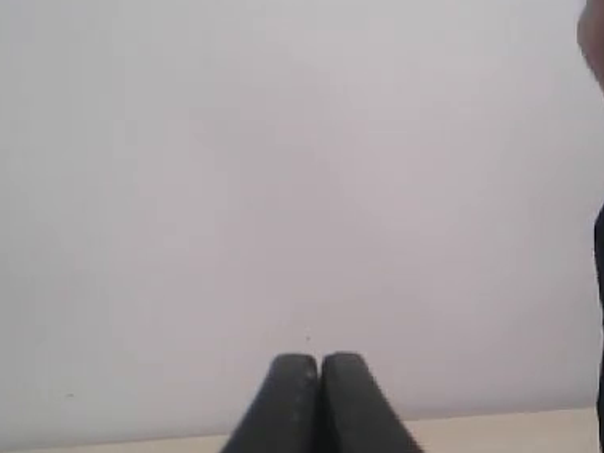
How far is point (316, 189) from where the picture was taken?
25.71 inches

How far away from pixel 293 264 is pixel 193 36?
8.24 inches

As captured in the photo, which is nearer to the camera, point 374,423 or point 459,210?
point 374,423

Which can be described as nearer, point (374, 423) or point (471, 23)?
point (374, 423)

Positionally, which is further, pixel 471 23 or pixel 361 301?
pixel 361 301

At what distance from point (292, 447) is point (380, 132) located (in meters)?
0.565

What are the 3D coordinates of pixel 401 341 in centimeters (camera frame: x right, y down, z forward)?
(9.0, 10.4, 71.7)

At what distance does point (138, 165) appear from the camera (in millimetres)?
627

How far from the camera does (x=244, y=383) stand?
710mm

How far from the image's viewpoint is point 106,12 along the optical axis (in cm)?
58.0

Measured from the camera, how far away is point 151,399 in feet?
2.306

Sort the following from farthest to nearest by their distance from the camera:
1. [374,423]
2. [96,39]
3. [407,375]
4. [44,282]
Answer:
[407,375] → [44,282] → [96,39] → [374,423]

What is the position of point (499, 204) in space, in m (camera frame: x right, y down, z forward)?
(0.170, -0.020, 0.680)

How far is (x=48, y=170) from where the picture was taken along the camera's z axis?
62.0cm

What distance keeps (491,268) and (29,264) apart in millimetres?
392

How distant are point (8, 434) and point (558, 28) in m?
0.573

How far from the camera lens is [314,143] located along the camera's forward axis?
638mm

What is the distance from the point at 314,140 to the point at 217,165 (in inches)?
3.21

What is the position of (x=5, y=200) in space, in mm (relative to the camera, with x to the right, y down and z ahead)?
(-232, -20, 625)

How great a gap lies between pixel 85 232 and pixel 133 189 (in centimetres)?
5.3

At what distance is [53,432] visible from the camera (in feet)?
2.301

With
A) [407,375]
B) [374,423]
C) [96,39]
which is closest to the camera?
[374,423]

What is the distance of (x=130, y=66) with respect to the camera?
59.7 centimetres
